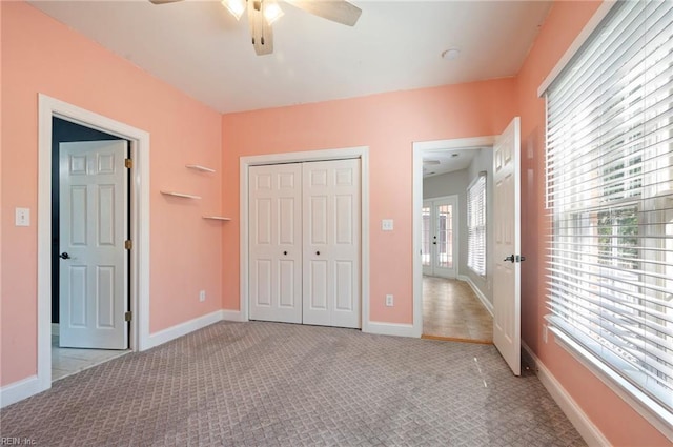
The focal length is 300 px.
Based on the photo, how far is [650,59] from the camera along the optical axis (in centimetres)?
120

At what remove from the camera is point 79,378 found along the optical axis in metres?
2.30

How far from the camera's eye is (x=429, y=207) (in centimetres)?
805

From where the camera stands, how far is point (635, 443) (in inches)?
48.0

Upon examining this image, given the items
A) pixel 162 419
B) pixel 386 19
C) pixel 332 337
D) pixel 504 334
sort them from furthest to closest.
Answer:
pixel 332 337
pixel 504 334
pixel 386 19
pixel 162 419

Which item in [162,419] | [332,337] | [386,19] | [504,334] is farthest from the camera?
[332,337]

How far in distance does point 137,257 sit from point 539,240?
350cm

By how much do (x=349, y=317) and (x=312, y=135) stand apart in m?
2.21

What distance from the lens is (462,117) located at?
3117 millimetres

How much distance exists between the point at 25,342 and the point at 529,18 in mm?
4205

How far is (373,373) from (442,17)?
2.75 metres

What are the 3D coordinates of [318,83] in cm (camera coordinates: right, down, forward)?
(-19, -147, 313)

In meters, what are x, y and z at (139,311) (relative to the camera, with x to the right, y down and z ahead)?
(-1.88, 0.84, 2.83)

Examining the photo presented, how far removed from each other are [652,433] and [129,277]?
364 cm

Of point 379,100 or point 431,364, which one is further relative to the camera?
point 379,100

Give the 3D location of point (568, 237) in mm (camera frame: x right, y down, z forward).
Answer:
(1465, 86, 1879)

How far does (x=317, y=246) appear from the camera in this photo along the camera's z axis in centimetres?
362

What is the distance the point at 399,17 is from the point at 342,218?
6.63ft

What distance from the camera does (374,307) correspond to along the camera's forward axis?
3.35m

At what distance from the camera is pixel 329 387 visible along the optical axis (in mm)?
2158

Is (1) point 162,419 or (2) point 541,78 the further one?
(2) point 541,78

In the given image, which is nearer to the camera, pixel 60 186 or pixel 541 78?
pixel 541 78

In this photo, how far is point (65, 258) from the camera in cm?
293
